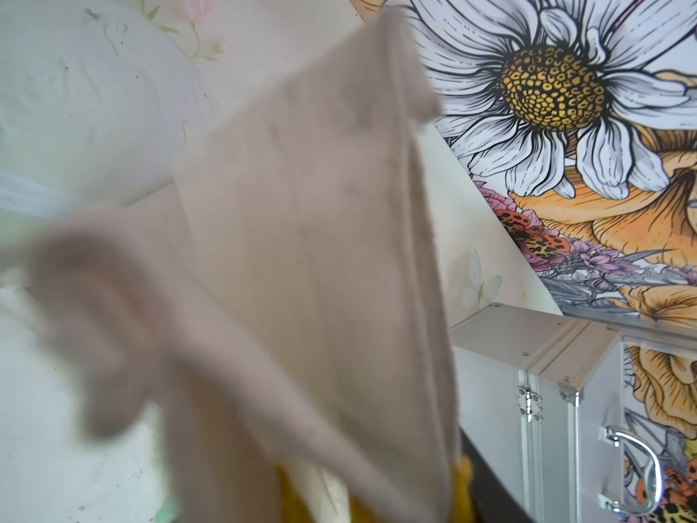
Out of the spot at pixel column 588, row 305 and the spot at pixel column 283, row 483, the one further from the camera is the spot at pixel column 588, row 305.
distance from the spot at pixel column 442, row 117 to the spot at pixel column 283, row 483 is roughly 0.381 m
From the camera's viewpoint, the farther of the spot at pixel column 112, row 476 and the spot at pixel column 442, row 117 is the spot at pixel column 442, row 117.
Straight-line distance, the spot at pixel column 112, row 476 to the spot at pixel column 654, row 118: 0.507 m.
The actual distance between the spot at pixel column 588, row 305 and the spot at pixel column 84, row 202 is close to 0.834 m.
Depth-wise, of the spot at pixel column 500, row 493 and the spot at pixel column 654, row 118, the nearer is the spot at pixel column 500, row 493.
